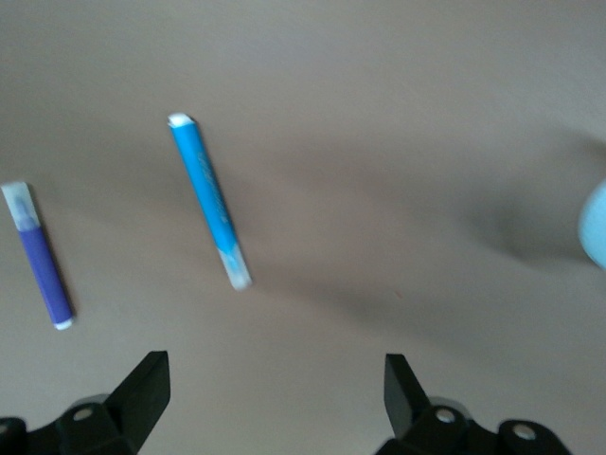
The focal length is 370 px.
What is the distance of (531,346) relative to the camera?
29.3 cm

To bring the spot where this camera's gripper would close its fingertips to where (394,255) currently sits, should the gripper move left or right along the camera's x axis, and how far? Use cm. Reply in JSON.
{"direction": "right", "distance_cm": 7.7}

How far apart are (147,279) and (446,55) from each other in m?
0.273

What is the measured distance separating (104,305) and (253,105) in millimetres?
219

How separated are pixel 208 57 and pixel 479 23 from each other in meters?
0.162

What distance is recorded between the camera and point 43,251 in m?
0.291

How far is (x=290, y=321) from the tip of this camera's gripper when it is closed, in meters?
0.143

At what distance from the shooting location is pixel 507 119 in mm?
227

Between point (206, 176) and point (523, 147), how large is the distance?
20.9cm

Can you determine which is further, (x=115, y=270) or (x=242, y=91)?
(x=115, y=270)

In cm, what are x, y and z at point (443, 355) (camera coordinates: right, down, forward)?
(11.6, 10.6, 30.5)

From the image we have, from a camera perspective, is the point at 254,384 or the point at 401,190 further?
the point at 254,384

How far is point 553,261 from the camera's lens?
0.859 feet

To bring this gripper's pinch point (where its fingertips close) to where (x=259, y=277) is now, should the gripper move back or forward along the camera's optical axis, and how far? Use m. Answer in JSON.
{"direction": "forward", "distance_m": 0.127}

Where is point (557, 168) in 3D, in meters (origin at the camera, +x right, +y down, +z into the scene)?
(0.164, -0.039, 0.236)

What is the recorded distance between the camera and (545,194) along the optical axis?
243 mm

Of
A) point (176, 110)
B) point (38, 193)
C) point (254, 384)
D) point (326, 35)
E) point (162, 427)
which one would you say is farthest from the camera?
point (162, 427)

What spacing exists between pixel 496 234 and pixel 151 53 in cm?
26.2

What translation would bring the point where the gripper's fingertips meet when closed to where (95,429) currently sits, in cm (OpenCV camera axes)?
(-4.7, -0.5, -6.5)

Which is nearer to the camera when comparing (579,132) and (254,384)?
(579,132)

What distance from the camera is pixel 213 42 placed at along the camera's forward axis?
22.5 centimetres

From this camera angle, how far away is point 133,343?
0.332 metres

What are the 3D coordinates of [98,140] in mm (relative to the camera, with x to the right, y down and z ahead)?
(-146, -63, 258)

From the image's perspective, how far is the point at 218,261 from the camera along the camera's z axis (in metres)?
0.289

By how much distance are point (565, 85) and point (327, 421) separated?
1.080ft

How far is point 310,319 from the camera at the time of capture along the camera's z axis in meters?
0.303

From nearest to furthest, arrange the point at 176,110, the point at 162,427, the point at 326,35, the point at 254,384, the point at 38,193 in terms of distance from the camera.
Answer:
1. the point at 326,35
2. the point at 176,110
3. the point at 38,193
4. the point at 254,384
5. the point at 162,427
